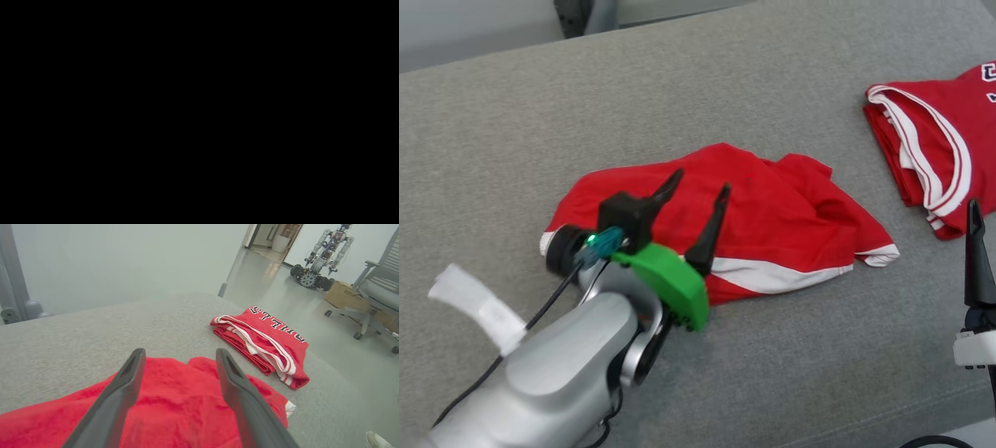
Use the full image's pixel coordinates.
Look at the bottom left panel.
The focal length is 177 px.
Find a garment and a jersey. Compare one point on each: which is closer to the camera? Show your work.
Garment: at (175, 408), depth ~ 16.9 cm
Jersey: at (262, 339), depth ~ 34.1 cm
Comparison: 16.9 < 34.1
Closer: garment
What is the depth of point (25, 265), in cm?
44.0
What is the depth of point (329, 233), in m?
2.439
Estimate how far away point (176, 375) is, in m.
0.193
